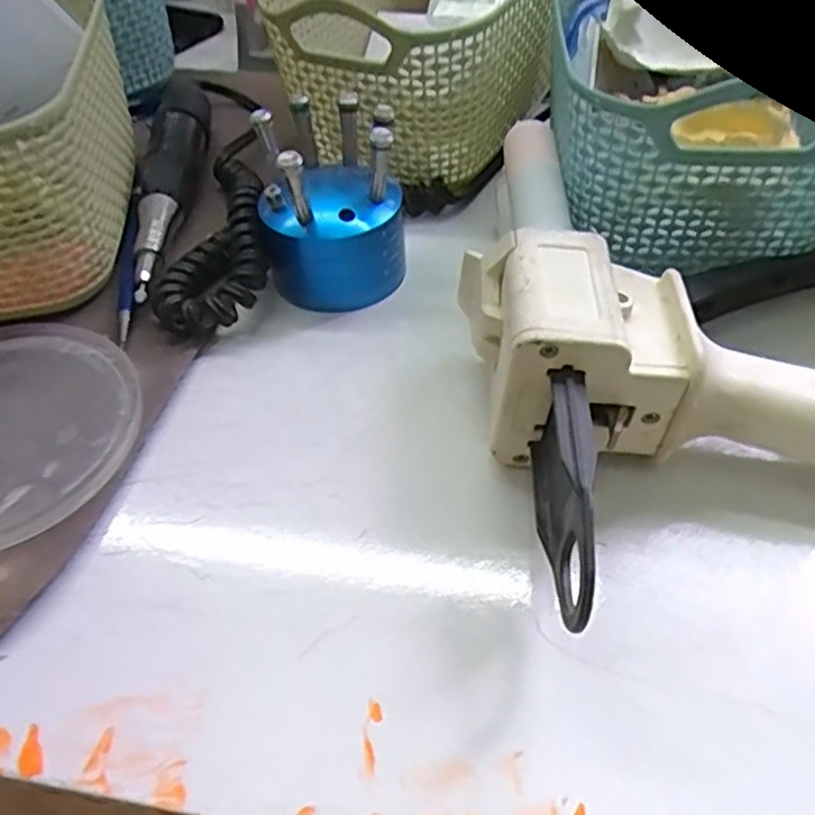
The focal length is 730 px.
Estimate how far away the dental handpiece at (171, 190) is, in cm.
35.3
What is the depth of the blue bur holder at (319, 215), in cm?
30.2
